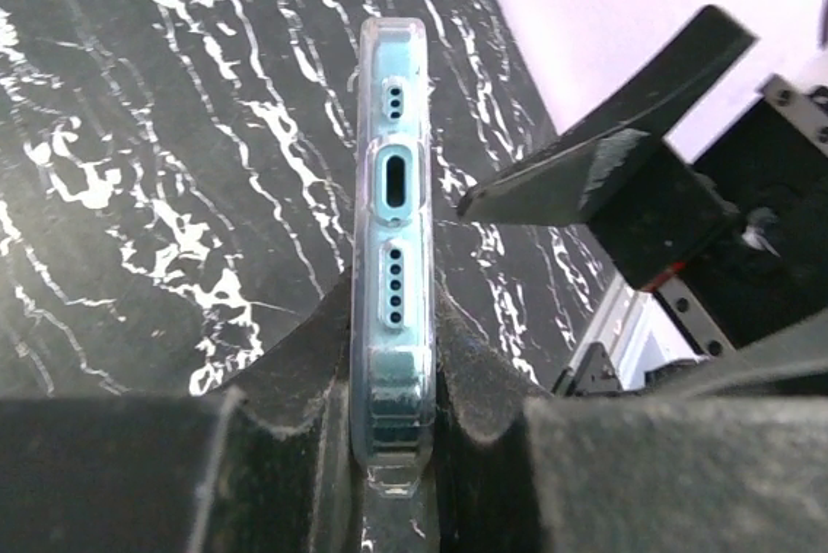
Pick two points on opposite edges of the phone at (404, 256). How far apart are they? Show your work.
Real size: about 1.2 cm
Opposite edges: (354, 256), (432, 256)
Apparent size = 432 - 354 = 78 px
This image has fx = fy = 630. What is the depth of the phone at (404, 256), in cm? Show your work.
Distance = focal length * real size / apparent size = 630 * 1.2 / 78 = 9.7 cm
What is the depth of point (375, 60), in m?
0.11
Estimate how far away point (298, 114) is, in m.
0.42
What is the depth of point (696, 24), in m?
0.23
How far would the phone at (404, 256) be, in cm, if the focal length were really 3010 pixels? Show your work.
Distance = focal length * real size / apparent size = 3010 * 1.2 / 78 = 46.3 cm
